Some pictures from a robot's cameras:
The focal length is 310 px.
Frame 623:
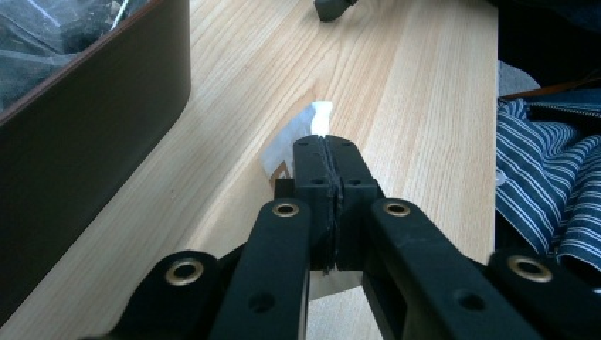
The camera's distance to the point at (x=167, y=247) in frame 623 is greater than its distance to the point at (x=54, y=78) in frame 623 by 0.05 m.
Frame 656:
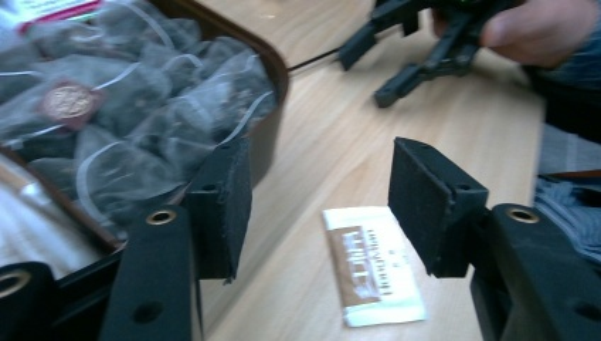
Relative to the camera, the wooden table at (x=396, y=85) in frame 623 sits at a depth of 0.20 m.
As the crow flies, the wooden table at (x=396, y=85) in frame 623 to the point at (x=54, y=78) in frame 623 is 0.18 m.
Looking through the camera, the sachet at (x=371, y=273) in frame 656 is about 0.18 m away.
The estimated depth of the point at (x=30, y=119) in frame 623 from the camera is 0.07 m.
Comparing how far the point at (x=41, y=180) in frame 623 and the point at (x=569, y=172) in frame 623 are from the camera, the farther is the point at (x=569, y=172) in frame 623.
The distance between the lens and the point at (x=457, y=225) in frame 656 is 0.08 m.
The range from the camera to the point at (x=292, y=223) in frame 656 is 0.19 m.
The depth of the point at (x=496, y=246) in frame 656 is 0.07 m.
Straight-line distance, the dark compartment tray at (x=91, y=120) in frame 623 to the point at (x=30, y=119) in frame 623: 0.02 m.
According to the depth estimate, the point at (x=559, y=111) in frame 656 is 0.32 m from the camera.
